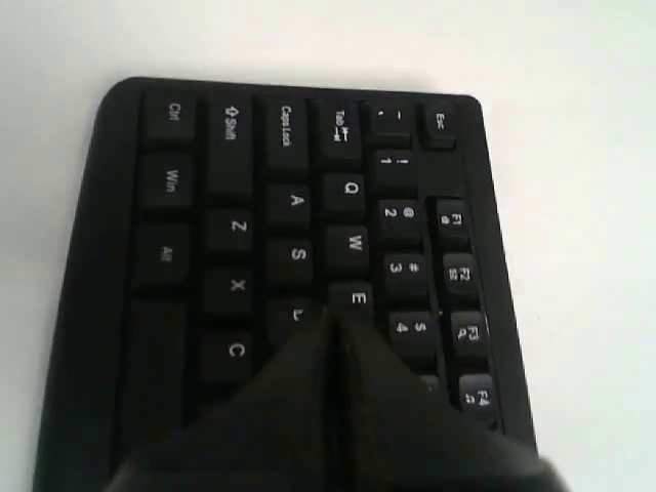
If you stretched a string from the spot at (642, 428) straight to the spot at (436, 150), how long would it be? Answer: roughly 0.126 m
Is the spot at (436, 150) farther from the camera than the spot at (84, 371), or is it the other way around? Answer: the spot at (436, 150)
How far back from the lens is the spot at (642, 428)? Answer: roughly 0.185 m
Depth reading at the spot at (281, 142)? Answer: roughly 0.171 m
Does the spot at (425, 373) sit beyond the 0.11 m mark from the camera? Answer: yep
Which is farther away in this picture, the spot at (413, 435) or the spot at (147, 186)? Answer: the spot at (147, 186)
